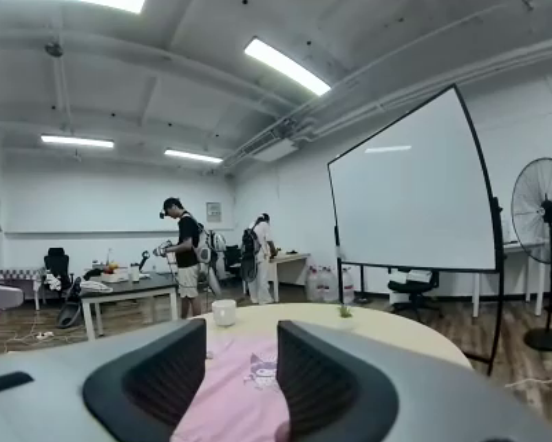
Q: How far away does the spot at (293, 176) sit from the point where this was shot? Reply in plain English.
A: The camera sees the spot at (293, 176) at a depth of 438.2cm.
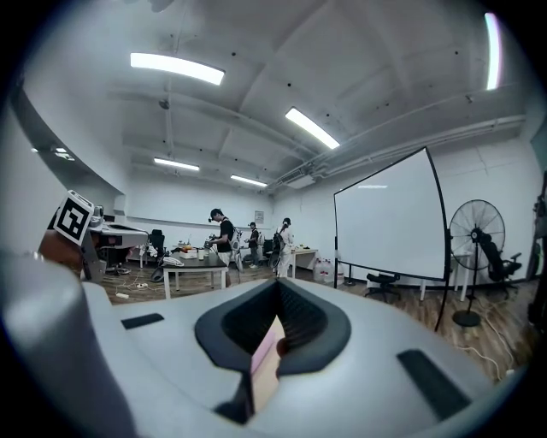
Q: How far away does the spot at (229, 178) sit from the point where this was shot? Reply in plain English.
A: The camera sees the spot at (229, 178) at a depth of 451.6cm.
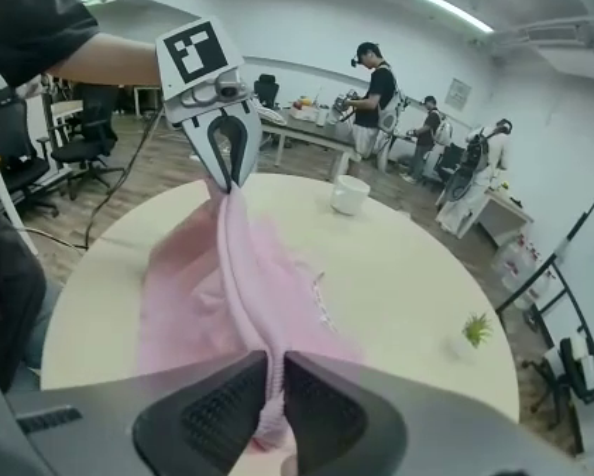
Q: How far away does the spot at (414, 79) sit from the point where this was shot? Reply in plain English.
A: The camera sees the spot at (414, 79) at a depth of 336.6cm.
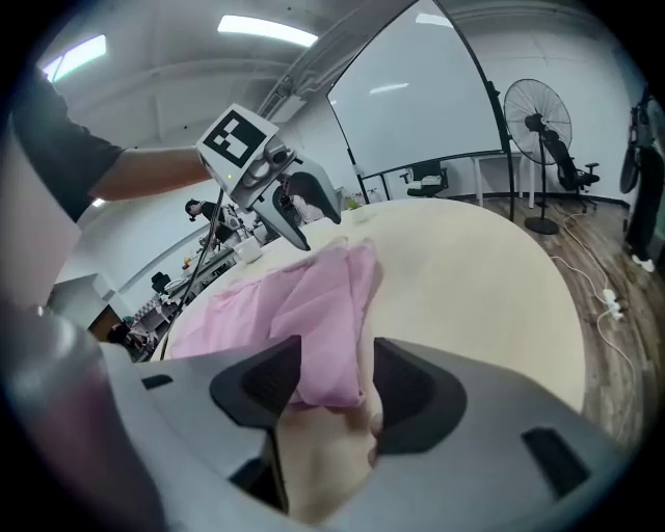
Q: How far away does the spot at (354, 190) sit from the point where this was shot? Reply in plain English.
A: The camera sees the spot at (354, 190) at a depth of 336.1cm.
